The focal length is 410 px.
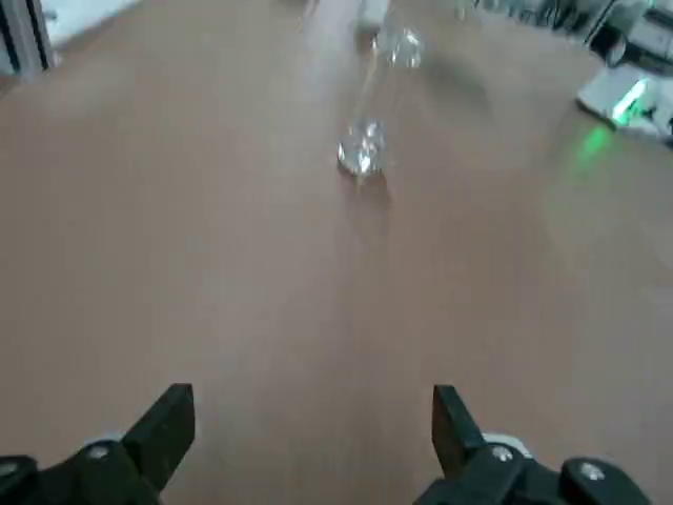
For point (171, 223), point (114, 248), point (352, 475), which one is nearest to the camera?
point (352, 475)

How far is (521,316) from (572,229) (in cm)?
22.0

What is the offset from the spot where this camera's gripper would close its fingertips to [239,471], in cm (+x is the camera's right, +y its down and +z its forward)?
(-5.4, 8.4, 10.0)

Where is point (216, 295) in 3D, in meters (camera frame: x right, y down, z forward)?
(-0.102, 0.031, 0.341)

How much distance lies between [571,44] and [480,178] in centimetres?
114.9

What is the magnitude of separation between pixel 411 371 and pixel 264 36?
668 millimetres

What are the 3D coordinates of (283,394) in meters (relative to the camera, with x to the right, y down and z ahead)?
(-0.040, 0.099, 0.298)

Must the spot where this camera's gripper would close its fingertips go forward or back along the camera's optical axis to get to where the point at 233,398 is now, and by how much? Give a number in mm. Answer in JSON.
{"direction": "forward", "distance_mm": 131}

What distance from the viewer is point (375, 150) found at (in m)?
0.562

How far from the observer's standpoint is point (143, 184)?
0.406m

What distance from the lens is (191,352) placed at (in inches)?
11.86

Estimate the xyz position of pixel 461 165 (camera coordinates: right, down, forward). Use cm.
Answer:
(18.2, -13.7, 60.3)

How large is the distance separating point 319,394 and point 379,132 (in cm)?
38.5

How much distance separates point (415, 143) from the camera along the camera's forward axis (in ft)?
2.008

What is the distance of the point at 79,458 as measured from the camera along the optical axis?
0.313 feet

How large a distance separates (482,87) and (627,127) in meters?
0.346

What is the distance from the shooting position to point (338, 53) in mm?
775

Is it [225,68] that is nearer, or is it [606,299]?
[606,299]

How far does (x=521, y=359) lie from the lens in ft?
1.243

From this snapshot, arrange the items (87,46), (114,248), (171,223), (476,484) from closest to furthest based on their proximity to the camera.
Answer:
(476,484)
(114,248)
(171,223)
(87,46)

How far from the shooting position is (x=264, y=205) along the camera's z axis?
0.432 metres

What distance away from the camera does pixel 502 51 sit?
108.5 cm

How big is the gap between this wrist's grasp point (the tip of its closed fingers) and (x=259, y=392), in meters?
0.154

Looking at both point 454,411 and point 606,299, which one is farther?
point 606,299

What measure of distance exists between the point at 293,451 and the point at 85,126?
16.04 inches

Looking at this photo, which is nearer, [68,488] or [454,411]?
[68,488]

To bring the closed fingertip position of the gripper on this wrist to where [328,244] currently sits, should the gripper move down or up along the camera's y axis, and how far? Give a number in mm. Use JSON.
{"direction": "up", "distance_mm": 65}
